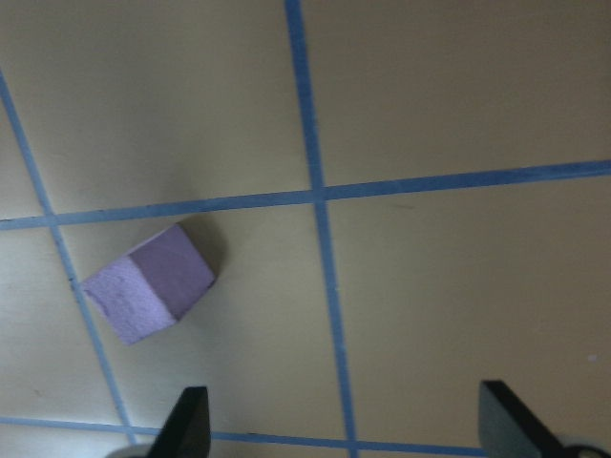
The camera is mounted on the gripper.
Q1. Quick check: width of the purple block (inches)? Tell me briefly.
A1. About 3.1 inches across.

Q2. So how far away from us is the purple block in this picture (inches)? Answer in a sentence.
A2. That's 11.7 inches.

